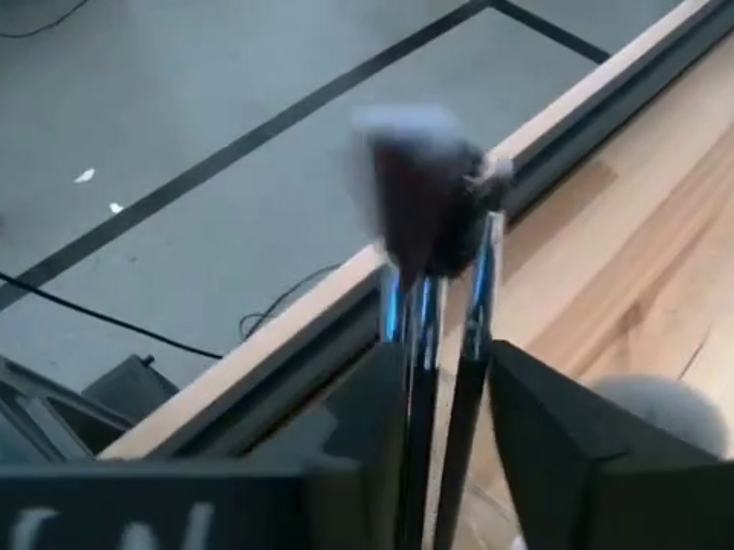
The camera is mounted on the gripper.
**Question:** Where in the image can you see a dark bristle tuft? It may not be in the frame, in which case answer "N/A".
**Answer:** (419, 193)

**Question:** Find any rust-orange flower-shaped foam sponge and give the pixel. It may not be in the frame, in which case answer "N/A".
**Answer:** N/A

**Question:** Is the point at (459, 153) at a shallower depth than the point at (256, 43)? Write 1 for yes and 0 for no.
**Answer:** 1

